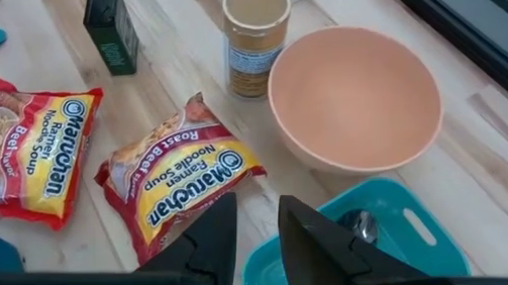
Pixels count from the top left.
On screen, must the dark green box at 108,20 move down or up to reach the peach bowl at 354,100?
down
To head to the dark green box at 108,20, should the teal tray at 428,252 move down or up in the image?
up
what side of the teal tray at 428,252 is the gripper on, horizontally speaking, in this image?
left
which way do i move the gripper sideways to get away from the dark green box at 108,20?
right
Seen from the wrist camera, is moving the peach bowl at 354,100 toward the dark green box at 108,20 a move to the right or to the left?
left
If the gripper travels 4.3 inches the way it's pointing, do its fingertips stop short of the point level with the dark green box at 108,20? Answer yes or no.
Yes
